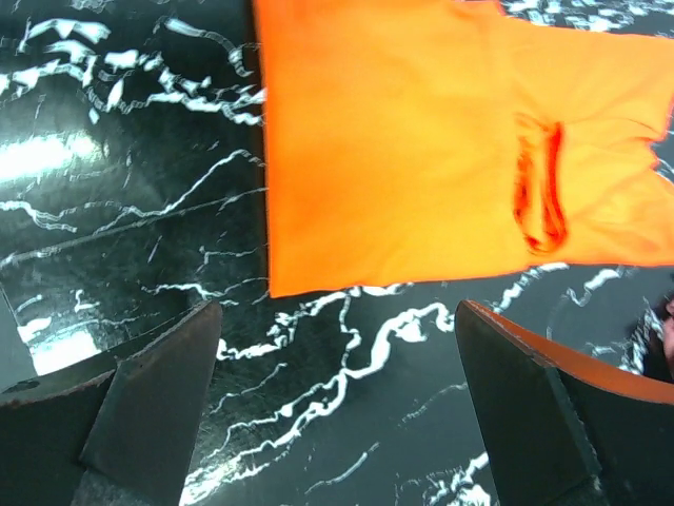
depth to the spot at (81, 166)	0.206 m
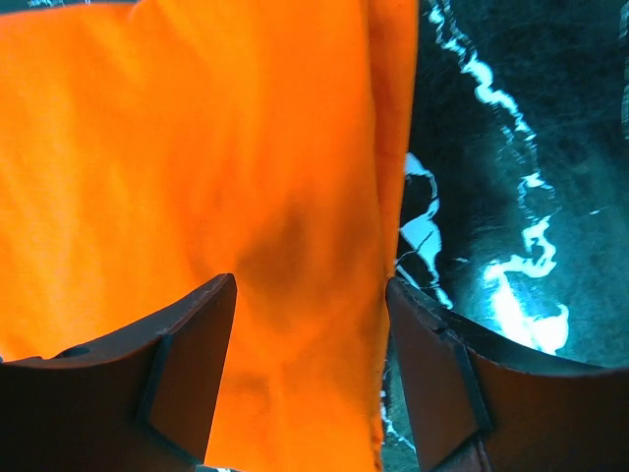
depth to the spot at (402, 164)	0.149 m
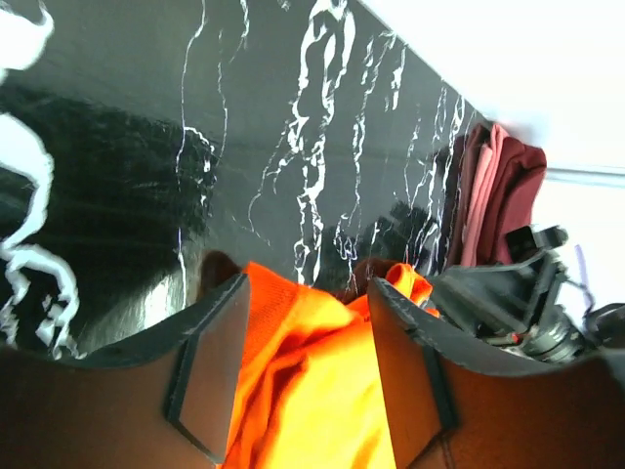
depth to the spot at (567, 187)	0.680 m
